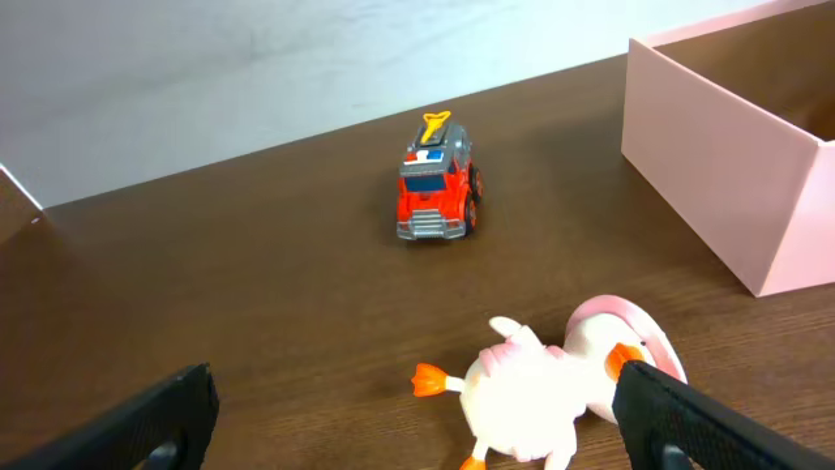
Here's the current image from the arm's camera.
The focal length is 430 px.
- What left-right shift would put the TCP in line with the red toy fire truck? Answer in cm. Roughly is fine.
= right 2
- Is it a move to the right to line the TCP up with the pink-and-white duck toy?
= Yes.
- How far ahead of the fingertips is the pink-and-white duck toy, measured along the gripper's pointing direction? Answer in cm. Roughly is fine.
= 7
